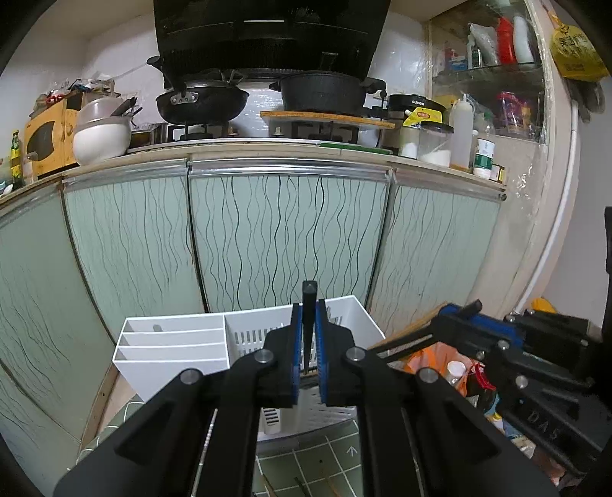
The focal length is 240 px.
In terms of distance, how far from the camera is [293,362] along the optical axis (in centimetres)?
7.8

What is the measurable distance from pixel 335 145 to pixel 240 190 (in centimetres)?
24.2

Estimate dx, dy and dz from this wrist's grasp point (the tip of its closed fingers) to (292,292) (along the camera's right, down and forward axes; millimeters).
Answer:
(-36, 65, 469)

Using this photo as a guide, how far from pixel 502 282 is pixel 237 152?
841 millimetres

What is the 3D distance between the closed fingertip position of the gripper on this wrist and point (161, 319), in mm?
144

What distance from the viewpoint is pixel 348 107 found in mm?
611

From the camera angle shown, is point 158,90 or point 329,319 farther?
point 158,90

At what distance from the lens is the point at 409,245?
560mm

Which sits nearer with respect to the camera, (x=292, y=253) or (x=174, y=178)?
(x=174, y=178)

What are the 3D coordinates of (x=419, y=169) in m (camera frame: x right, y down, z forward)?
(0.266, -0.198, 0.481)

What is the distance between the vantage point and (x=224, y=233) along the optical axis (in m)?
0.508

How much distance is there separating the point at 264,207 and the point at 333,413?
41.0cm

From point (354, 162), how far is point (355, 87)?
346 mm

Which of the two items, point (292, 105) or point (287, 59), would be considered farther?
point (287, 59)

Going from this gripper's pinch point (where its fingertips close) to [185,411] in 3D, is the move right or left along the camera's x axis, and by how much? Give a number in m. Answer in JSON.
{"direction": "left", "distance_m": 0.034}

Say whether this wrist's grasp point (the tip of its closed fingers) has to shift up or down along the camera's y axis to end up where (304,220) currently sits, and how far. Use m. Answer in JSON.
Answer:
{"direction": "up", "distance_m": 0.107}

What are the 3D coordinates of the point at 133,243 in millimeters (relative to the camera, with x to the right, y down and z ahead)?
(-442, -26, 484)

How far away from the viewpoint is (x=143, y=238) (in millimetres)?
484

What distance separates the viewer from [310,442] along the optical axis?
23.7 cm

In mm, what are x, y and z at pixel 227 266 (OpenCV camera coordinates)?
(-189, 32, 547)

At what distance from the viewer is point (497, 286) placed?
581mm

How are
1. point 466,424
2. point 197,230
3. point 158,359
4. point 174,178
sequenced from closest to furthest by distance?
point 466,424, point 158,359, point 174,178, point 197,230

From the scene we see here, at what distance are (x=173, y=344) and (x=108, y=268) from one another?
571 mm

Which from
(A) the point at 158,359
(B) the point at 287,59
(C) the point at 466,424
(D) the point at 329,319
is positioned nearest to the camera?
(C) the point at 466,424

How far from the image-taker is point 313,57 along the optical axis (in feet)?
2.316

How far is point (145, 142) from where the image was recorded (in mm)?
588

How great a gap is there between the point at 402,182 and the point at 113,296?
0.876 m
